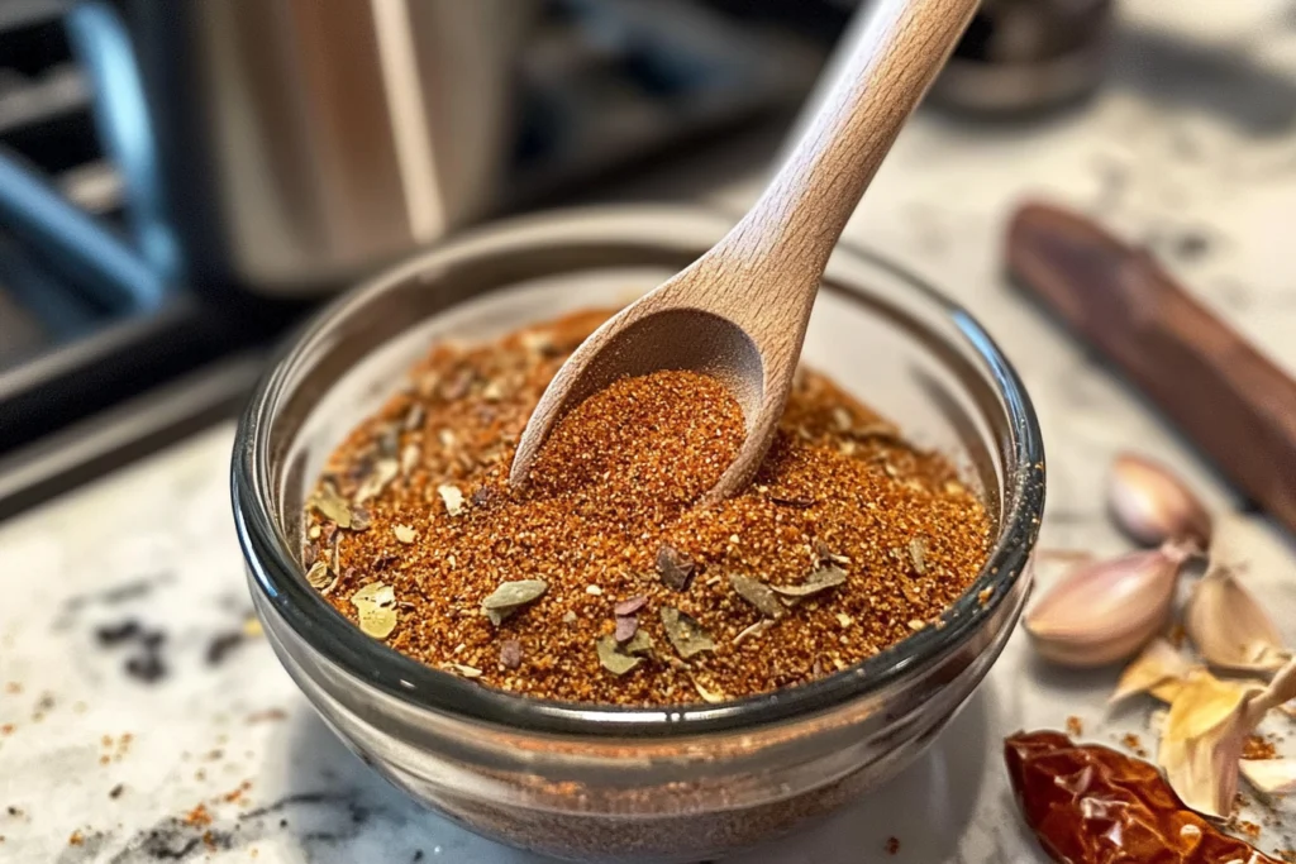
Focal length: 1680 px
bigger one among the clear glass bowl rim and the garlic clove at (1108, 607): The clear glass bowl rim.
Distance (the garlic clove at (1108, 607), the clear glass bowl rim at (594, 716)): 9.7cm.
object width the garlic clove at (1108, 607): 1.6cm.
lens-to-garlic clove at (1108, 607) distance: 25.7cm.
